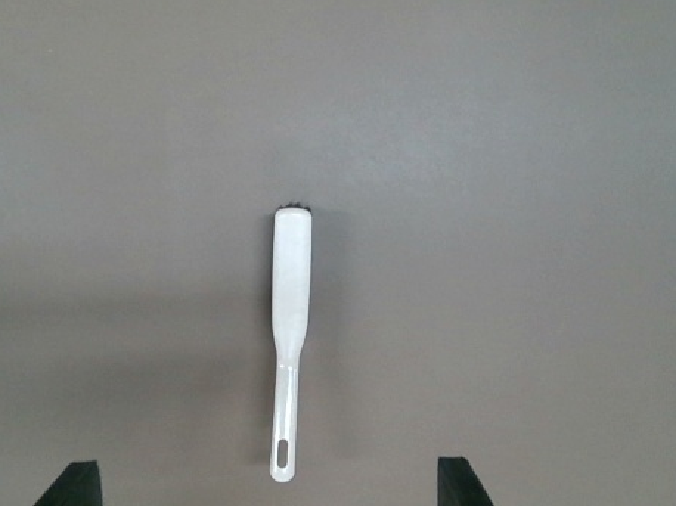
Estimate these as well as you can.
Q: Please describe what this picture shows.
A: A white brush with dark bristles and a hole in its handle lies on a plain grey surface, with the dark tips of a gripper visible at the bottom edge.
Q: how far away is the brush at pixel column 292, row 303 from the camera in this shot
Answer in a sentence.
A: The distance from the camera to the brush at pixel column 292, row 303 comes out to 59.1 cm.
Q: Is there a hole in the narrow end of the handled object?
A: Yes, there is.
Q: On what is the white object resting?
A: On a plain grey surface.
